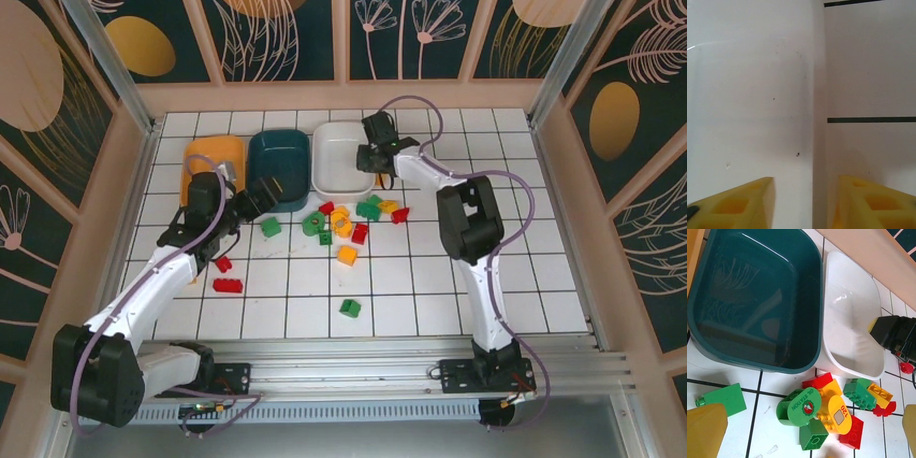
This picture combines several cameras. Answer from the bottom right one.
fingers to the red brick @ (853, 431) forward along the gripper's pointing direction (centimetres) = 15.3
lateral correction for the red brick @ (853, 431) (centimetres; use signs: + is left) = -6.9
